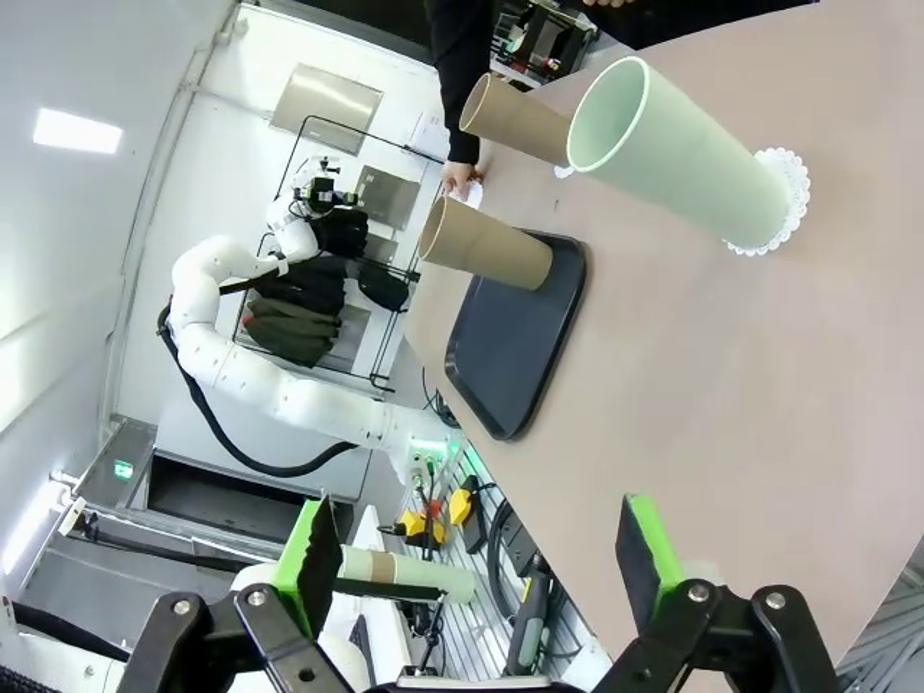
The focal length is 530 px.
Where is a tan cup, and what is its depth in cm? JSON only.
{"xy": [464, 238], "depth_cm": 60.4}
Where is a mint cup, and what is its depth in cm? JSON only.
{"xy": [640, 136], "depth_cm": 27.4}
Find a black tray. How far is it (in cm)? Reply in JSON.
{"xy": [508, 335], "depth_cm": 72.0}
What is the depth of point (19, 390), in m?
2.234
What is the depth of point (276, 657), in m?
0.073
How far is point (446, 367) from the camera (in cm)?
87.7
